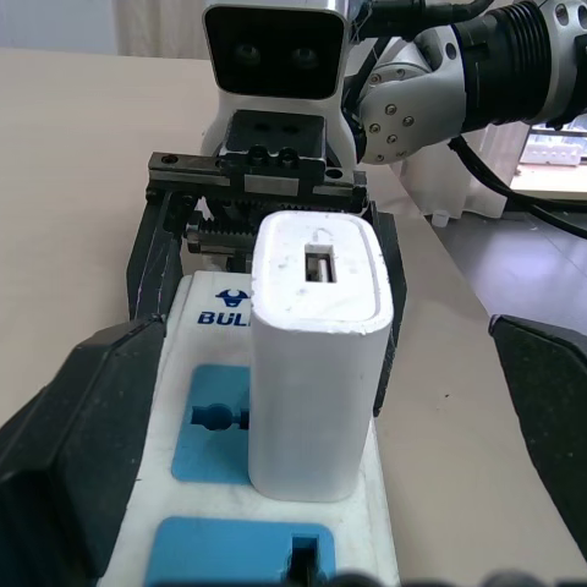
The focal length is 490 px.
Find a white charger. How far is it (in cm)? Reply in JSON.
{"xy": [322, 294], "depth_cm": 8.4}
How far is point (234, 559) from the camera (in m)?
0.093
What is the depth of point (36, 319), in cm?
19.0
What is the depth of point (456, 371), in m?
0.186
